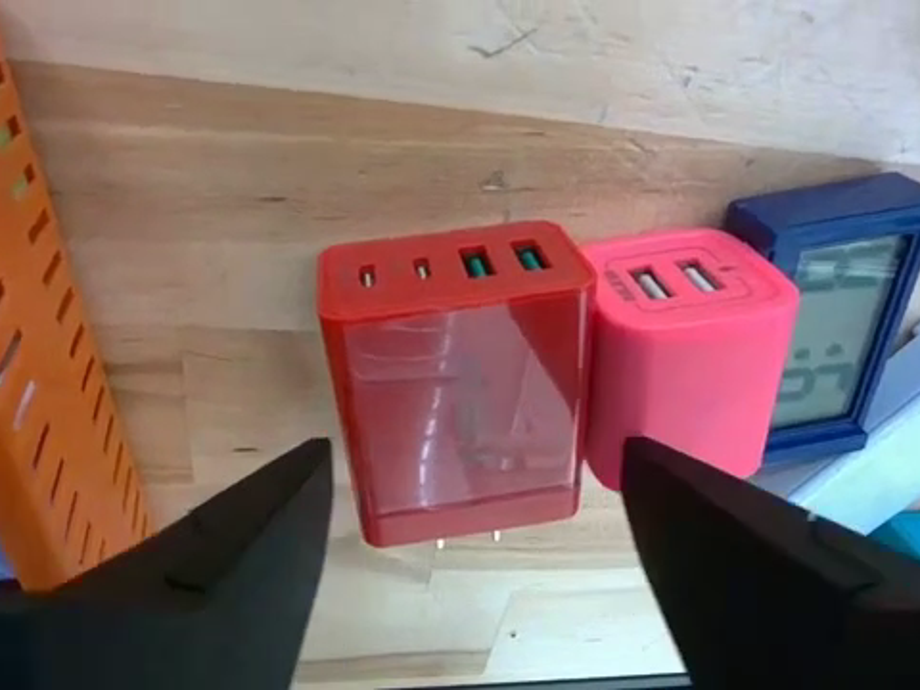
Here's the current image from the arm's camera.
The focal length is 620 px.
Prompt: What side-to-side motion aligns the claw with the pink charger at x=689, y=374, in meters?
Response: right by 0.03 m

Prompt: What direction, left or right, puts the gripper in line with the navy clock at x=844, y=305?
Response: right

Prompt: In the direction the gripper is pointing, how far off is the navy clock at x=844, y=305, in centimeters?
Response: 2 cm

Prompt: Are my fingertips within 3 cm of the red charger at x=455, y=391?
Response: yes

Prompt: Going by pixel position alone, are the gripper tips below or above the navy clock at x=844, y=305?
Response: below

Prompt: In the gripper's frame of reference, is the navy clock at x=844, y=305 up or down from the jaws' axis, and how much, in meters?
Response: up by 0.02 m

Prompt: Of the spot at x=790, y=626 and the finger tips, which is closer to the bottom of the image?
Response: the spot at x=790, y=626

